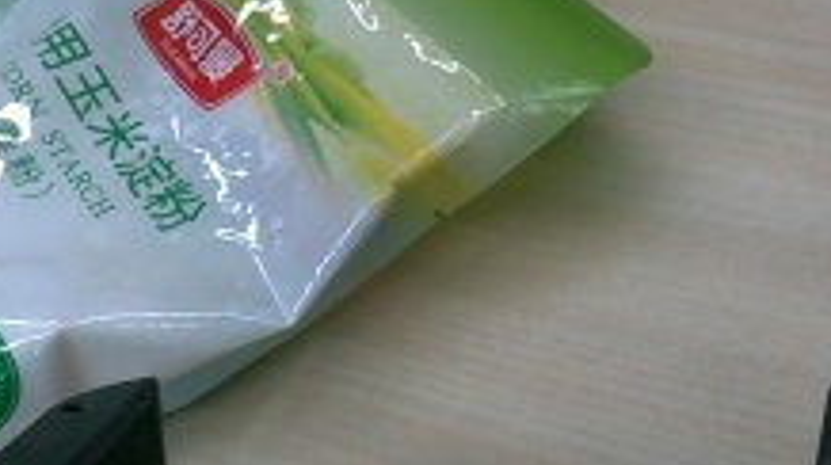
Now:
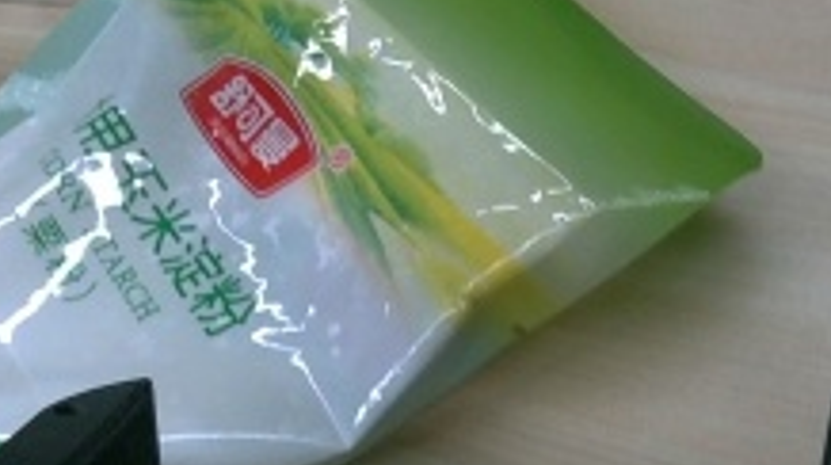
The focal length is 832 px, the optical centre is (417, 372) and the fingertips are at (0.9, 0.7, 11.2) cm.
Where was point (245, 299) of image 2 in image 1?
[196, 199]
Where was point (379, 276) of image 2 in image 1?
[316, 173]
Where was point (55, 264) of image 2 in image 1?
[13, 165]
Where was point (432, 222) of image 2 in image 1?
[363, 123]
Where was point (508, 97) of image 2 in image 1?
[430, 9]
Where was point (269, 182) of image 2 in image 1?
[216, 95]
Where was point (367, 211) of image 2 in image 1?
[306, 117]
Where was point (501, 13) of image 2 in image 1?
out of view
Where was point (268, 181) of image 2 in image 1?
[216, 94]
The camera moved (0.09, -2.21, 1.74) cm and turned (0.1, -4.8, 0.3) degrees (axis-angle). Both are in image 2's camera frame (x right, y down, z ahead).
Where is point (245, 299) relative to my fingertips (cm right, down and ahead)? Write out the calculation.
Same point in image 1: (196, 199)
Lens distortion: small
Corrected for the turn = (196, 199) rotated by (-0.1, 4.8, -0.3) degrees = (268, 205)
Parallax in y = 205 - 299 = -94 px
Pixels from centre = 205 - 372 = -167 px
Depth = (focal length * move down - pixels from centre * move ahead) / parallax = (832 * (-2.21) - (-167) * 1.74) / (-94) = (-1838.72 - (-290.58)) / (-94) = -1548.14 / (-94) = 16.5 cm
Right of the camera = (x - centre x) * depth / focal length = (245 - 417) * 16.5 / 832 = -3.4 cm
Down from the camera = (y - centre y) * depth / focal length = (299 - 372) * 16.5 / 832 = -1.4 cm
Offset = (right, down, depth) - fingertips = (-3.4, -1.4, 16.5) - (0.9, 0.7, 11.2) = (-4.3, -2.1, 5.3) cm
Between the fingers? no
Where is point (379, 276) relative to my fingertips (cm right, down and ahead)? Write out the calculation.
Same point in image 1: (316, 173)
Lens distortion: small
Corrected for the turn = (316, 173) rotated by (-0.1, 4.8, -0.3) degrees = (385, 176)
Parallax in y = 176 - 276 = -100 px
Pixels from centre = 176 - 372 = -196 px
Depth = (focal length * move down - pixels from centre * move ahead) / parallax = (832 * (-2.21) - (-196) * 1.74) / (-100) = (-1838.72 - (-341.04)) / (-100) = -1497.68 / (-100) = 15.0 cm
Right of the camera = (x - centre x) * depth / focal length = (379 - 417) * 15.0 / 832 = -0.7 cm
Down from the camera = (y - centre y) * depth / focal length = (276 - 372) * 15.0 / 832 = -1.7 cm
Offset = (right, down, depth) - fingertips = (-0.7, -1.7, 15.0) - (0.9, 0.7, 11.2) = (-1.6, -2.4, 3.8) cm
Between the fingers? no
